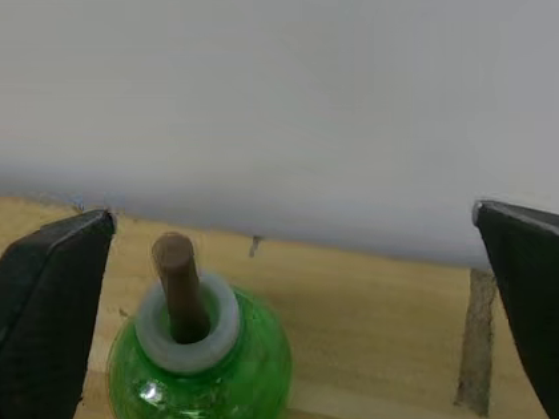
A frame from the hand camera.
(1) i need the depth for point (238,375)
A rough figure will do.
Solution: About 12 cm.
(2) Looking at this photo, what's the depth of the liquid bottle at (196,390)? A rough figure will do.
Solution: About 11 cm.
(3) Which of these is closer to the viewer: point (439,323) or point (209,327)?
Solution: The nearer one is point (209,327).
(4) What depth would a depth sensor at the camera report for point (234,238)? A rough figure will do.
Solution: The depth is 19 cm.
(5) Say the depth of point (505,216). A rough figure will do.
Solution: 9 cm.
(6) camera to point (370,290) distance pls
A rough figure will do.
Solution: Roughly 18 cm from the viewpoint.
